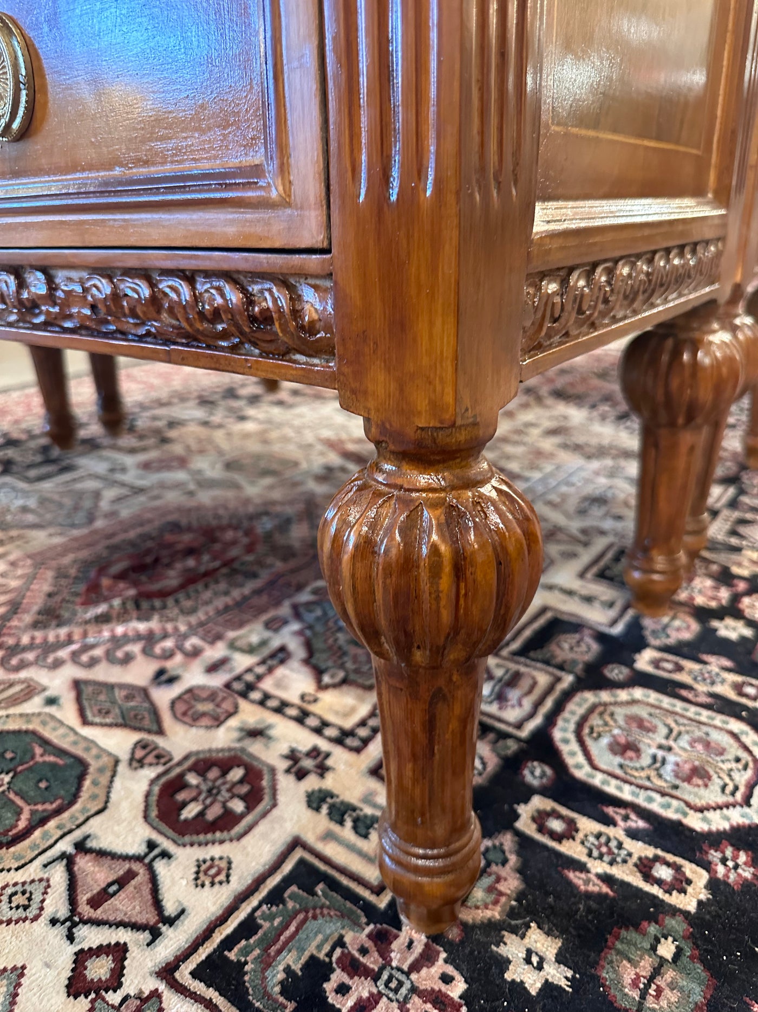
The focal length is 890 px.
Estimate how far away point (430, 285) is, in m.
0.372
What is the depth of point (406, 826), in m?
0.529
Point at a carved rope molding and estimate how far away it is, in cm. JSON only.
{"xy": [613, 291], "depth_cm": 51.8}
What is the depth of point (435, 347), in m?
0.381
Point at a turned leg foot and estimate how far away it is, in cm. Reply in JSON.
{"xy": [432, 645], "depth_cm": 43.6}
